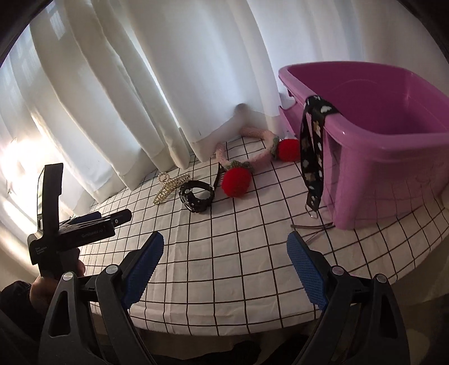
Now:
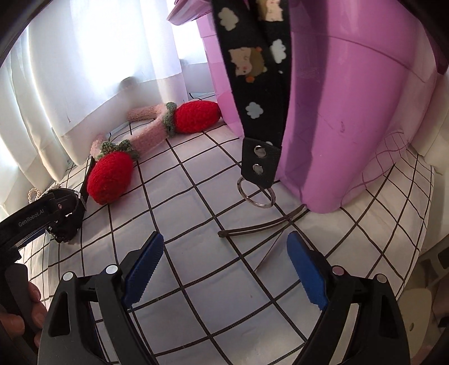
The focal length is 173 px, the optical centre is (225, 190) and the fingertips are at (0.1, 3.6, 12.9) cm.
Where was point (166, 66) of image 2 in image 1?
[272, 108]
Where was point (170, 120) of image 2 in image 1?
[275, 151]
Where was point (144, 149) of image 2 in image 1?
[257, 167]
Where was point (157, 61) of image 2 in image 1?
[266, 104]
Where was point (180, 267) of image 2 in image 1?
[270, 236]
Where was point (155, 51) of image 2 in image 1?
[264, 96]
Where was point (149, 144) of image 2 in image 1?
[260, 164]
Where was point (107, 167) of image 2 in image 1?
[236, 178]
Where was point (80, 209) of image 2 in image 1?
[212, 196]
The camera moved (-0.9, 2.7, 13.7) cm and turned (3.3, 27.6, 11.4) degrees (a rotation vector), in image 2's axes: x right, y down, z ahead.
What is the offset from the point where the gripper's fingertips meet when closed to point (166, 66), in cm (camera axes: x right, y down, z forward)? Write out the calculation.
Same point in image 1: (272, 108)
Lens distortion: too large to triangulate
Estimated depth ≈ 19.4 cm
Right of the camera ≈ -8.7 cm
Down from the camera ≈ -18.2 cm
Offset = (right, down, depth) − fingertips = (-8.7, -18.2, 19.4) − (0.1, 3.6, 12.9) = (-8.8, -21.8, 6.5) cm
Is that point where the fingertips would close? no
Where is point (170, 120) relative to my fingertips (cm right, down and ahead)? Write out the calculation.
Same point in image 1: (275, 151)
Lens distortion: too large to triangulate
Estimated depth ≈ 19.4 cm
Right of the camera ≈ -6.8 cm
Down from the camera ≈ -8.7 cm
Offset = (right, down, depth) − fingertips = (-6.8, -8.7, 19.4) − (0.1, 3.6, 12.9) = (-6.9, -12.3, 6.5) cm
Is that point where the fingertips would close? no
